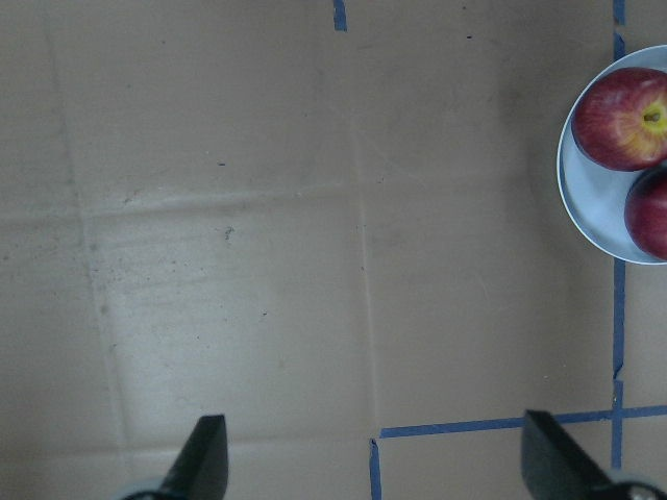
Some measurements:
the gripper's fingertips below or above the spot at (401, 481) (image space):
above
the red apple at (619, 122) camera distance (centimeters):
35.7
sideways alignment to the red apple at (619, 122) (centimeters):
19.7 right
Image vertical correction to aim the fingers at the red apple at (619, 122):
up
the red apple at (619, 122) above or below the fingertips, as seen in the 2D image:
above
